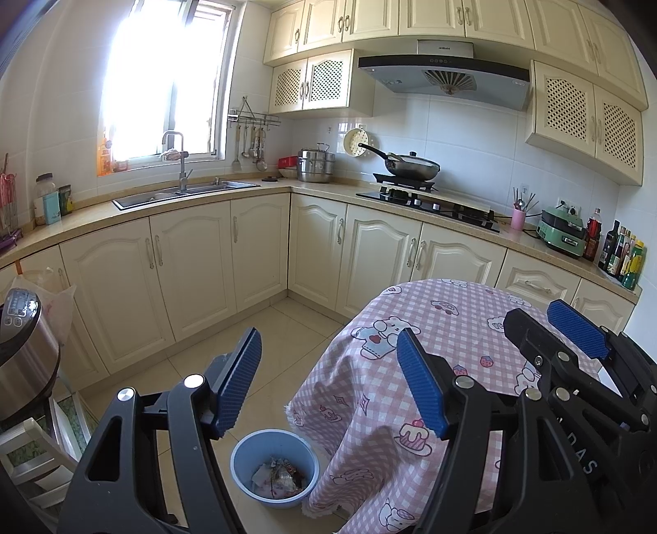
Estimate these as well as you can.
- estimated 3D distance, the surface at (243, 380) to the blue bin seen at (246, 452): 0.75 metres.
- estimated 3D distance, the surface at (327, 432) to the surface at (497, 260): 0.94 metres.
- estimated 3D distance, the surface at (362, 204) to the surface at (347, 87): 0.84 metres.
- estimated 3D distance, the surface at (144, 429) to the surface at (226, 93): 2.01 metres.
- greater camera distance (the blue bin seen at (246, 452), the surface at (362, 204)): The surface at (362, 204).
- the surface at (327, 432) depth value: 0.52 metres.
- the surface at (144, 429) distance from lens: 0.06 metres.
